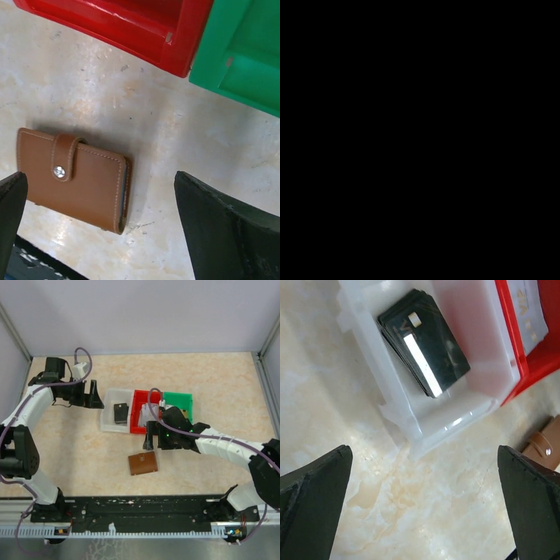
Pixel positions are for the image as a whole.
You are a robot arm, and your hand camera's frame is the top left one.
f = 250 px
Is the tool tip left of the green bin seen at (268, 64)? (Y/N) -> Y
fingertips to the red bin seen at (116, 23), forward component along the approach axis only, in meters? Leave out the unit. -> 0.049
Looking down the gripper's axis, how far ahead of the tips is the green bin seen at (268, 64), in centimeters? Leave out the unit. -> 1.5
